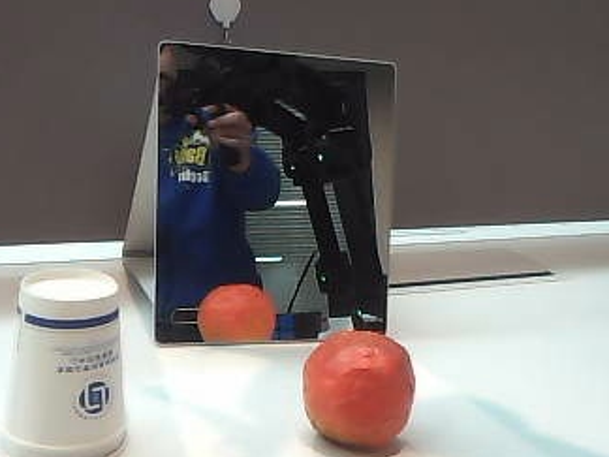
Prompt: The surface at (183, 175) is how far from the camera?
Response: approximately 66.0 cm

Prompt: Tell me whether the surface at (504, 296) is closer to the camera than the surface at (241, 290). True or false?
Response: false

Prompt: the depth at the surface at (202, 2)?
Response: approximately 80.6 cm

